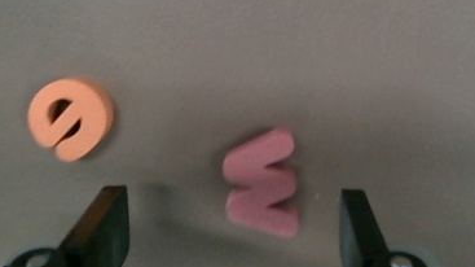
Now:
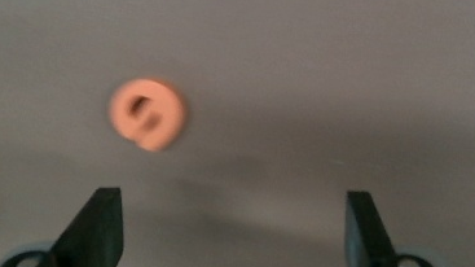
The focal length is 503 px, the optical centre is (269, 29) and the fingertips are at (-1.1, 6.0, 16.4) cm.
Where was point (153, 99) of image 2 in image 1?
[76, 101]
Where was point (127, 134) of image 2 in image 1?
[43, 141]
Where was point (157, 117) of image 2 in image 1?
[79, 121]
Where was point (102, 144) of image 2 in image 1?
[14, 153]
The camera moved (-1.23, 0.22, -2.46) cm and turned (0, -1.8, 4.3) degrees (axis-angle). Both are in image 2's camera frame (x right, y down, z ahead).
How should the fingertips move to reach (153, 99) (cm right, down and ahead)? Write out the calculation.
Match in image 1: (76, 101)
Lens distortion: small
Without the rotation = (76, 101) rotated by (0, 1.8, -4.3) degrees = (100, 114)
Shift in x = 100 - 153 = -53 px
Pixels from centre = 100 - 269 = -169 px
Depth = (focal length * move right - pixels from centre * move ahead) / shift = (503 * (-1.23) - (-169) * (-2.46)) / (-53) = (-618.69 - 415.74) / (-53) = -1034.43 / (-53) = 19.5 cm
Right of the camera = (x - centre x) * depth / focal length = (153 - 269) * 19.5 / 503 = -4.5 cm
Down from the camera = (y - centre y) * depth / focal length = (99 - 29) * 19.5 / 503 = 2.7 cm
From the fingertips = (right, down, depth) - fingertips = (-4.5, 2.7, 19.5) - (-1.1, 6.0, 16.4) = (-3.4, -3.3, 3.1) cm
If I closed now, would that point be between the fingertips? no
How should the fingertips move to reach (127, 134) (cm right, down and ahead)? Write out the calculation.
Match in image 1: (43, 141)
Lens distortion: small
Without the rotation = (43, 141) rotated by (0, 1.8, -4.3) degrees = (71, 155)
Shift in x = 71 - 127 = -56 px
Pixels from centre = 71 - 269 = -198 px
Depth = (focal length * move right - pixels from centre * move ahead) / shift = (503 * (-1.23) - (-198) * (-2.46)) / (-56) = (-618.69 - 487.08) / (-56) = -1105.77 / (-56) = 19.7 cm
Right of the camera = (x - centre x) * depth / focal length = (127 - 269) * 19.7 / 503 = -5.6 cm
Down from the camera = (y - centre y) * depth / focal length = (134 - 29) * 19.7 / 503 = 4.1 cm
From the fingertips = (right, down, depth) - fingertips = (-5.6, 4.1, 19.7) - (-1.1, 6.0, 16.4) = (-4.5, -1.9, 3.3) cm
If I closed now, would that point be between the fingertips? no
